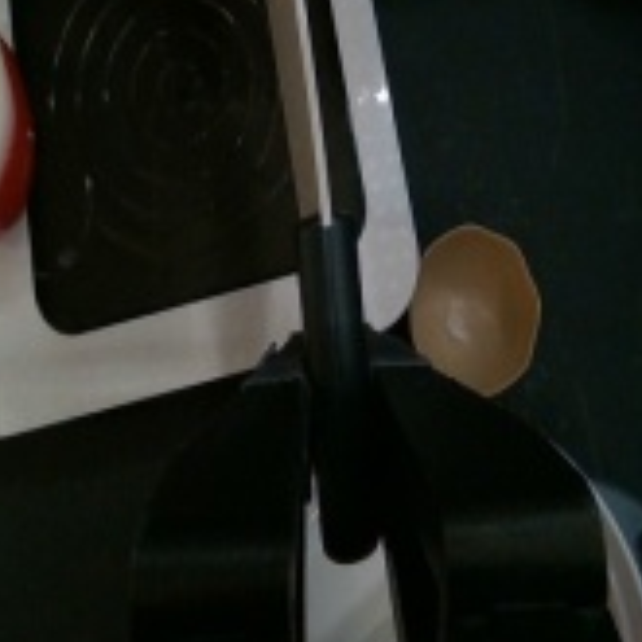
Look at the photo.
<question>How far away from the viewer does the spot at pixel (180, 585) sit in mm?</question>
<answer>72</answer>
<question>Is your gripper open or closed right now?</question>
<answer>It is closed around something.</answer>
<question>The spot at pixel (589, 278) is how far from the small tan bowl at (476, 305) in mm?</question>
<answer>54</answer>
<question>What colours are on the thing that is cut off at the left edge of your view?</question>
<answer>Red and white</answer>
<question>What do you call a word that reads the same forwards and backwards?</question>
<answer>A palindrome</answer>
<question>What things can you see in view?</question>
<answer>I can see a black-handled tool in my gripper, a tan bowl, a white item with a black panel marked with rings, and part of a red and white object.</answer>
<question>The small tan bowl at (476, 305) — depth in mm?</question>
<answer>204</answer>
